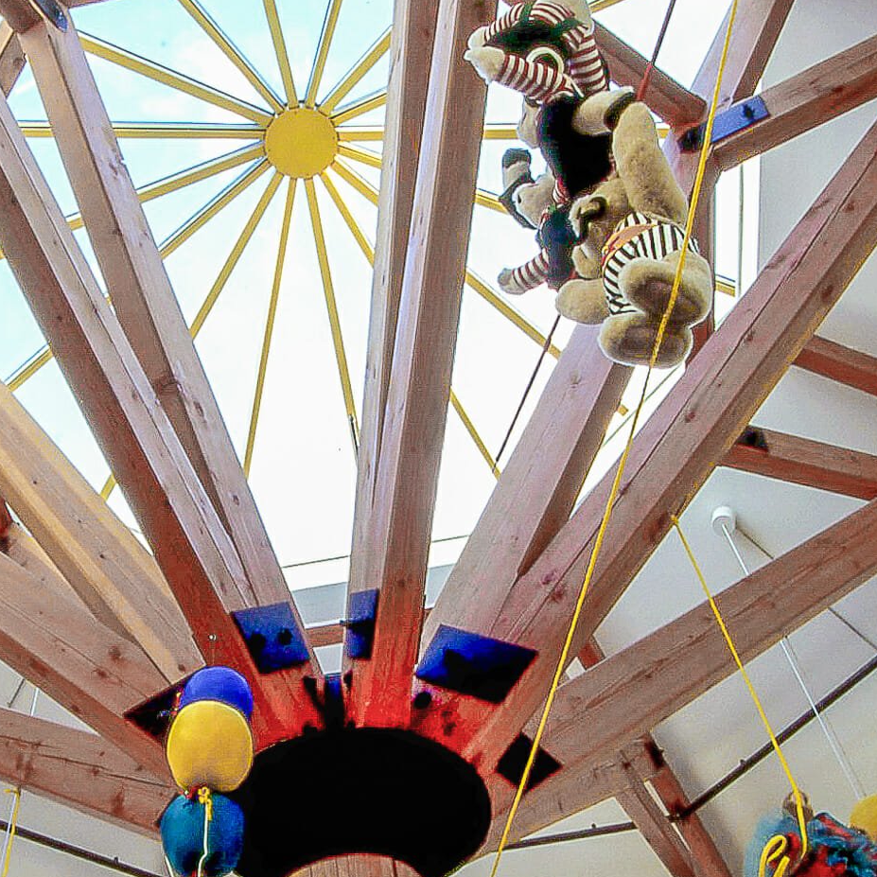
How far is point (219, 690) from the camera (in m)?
3.30
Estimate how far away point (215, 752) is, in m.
3.09
